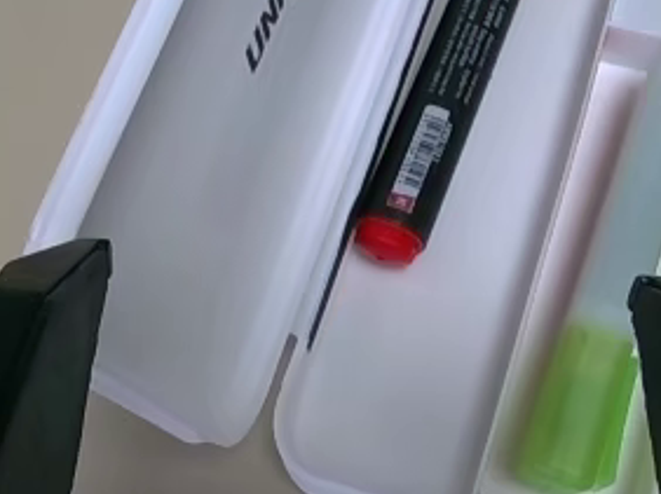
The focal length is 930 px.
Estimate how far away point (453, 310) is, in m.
0.22
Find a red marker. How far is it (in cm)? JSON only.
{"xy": [411, 179], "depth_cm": 22.4}
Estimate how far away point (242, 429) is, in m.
0.21
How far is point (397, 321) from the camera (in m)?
0.22
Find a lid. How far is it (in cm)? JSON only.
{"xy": [249, 78], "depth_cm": 19.0}
